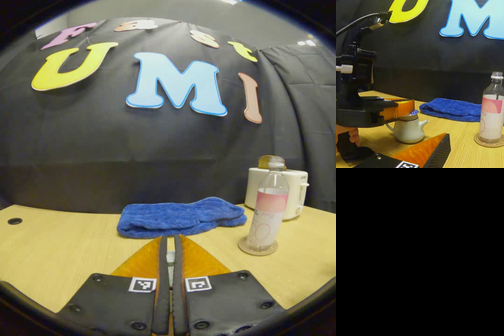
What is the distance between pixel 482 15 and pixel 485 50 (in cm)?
20.3

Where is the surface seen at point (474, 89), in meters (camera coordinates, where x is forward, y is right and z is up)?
(0.540, 0.238, -0.029)

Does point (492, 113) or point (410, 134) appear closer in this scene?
point (492, 113)

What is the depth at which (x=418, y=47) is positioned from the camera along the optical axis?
0.637m

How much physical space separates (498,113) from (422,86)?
0.447 meters

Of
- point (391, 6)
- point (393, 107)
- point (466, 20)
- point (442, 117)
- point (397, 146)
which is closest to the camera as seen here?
point (393, 107)

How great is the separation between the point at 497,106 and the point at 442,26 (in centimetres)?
49.8

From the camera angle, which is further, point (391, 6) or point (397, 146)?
point (391, 6)

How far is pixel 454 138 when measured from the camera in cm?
31.4

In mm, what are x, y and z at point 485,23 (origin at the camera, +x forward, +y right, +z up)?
(478, 269, 317)

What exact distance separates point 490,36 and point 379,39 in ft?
2.102

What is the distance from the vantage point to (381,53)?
759 mm

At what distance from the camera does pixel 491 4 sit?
0.459m

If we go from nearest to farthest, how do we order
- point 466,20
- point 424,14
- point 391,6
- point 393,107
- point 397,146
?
point 393,107
point 397,146
point 466,20
point 424,14
point 391,6

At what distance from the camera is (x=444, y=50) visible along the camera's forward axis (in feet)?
1.888

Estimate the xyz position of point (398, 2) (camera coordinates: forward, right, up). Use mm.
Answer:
(689, -217, 558)

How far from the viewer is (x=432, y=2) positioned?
23.49 inches

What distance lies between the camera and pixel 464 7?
20.44 inches

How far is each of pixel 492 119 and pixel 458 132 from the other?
0.424 feet

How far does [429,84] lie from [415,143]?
1.256 feet

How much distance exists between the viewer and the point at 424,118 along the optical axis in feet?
1.501

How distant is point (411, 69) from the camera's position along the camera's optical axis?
2.190 feet
